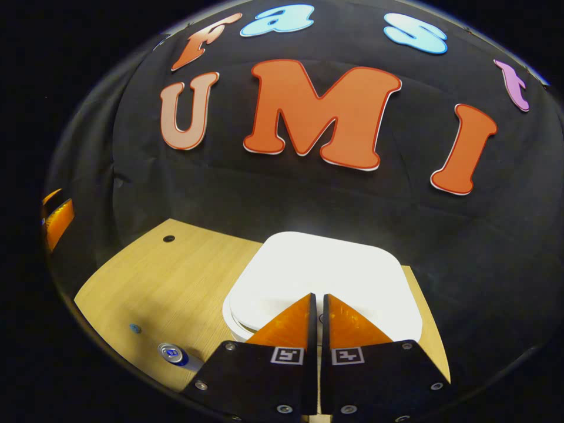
(1) Roughly how far is the wooden table at pixel [170, 282] from the point at [439, 220] in the actual scene?
Solution: About 76.8 cm.
(2) The wooden table at pixel [170, 282] vs the point at [435, 118], which is nearer the lens?
Solution: The point at [435, 118] is nearer.
(3) what is distance of the point at [201, 95] to the camera
Solution: I'd estimate 43.1 cm.
(4) Depth reading at the point at [423, 220]?
Solution: That's 43.1 cm.
(5) Let me know the depth of the point at [445, 274].
Solution: It's roughly 43.3 cm from the lens.
(6) What distance separates the point at [444, 333] from the camera?
Solution: Close to 38.7 cm.
(7) i need the depth for the point at [276, 134]
Solution: Close to 43.2 cm.
